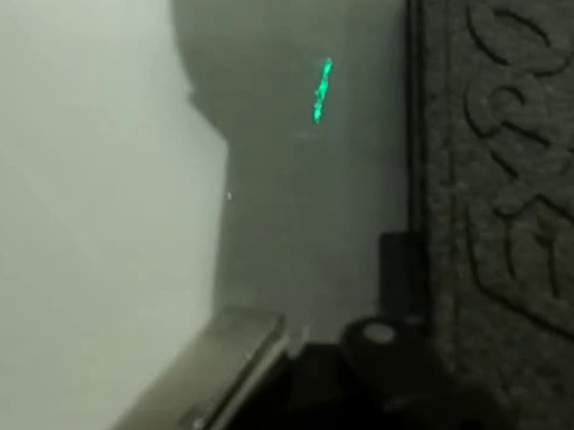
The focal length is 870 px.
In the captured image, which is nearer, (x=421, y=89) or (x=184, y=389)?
(x=184, y=389)

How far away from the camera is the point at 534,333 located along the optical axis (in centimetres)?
13.8

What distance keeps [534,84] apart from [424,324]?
0.053 m

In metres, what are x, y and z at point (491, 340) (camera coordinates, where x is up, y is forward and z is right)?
(-0.020, 0.138, 0.033)

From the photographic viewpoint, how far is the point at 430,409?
0.097m

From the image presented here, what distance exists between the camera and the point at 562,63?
6.14 inches

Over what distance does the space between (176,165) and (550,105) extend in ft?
0.290

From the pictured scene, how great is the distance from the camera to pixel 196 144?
0.665 ft

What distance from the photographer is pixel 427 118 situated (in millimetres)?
154

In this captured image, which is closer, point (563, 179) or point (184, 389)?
point (184, 389)

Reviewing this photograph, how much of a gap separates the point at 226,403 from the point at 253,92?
10.8 cm

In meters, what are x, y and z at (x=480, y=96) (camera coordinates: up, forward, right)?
(0.022, 0.155, 0.035)

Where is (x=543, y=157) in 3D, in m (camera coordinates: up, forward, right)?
(0.010, 0.149, 0.045)

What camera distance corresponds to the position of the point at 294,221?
188 millimetres

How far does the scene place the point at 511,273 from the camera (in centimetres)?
14.2

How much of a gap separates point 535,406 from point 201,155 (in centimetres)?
9.9

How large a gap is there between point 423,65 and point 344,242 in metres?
0.044

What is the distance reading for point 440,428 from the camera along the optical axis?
0.306ft

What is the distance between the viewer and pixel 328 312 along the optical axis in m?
0.181

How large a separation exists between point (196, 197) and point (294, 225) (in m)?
0.025
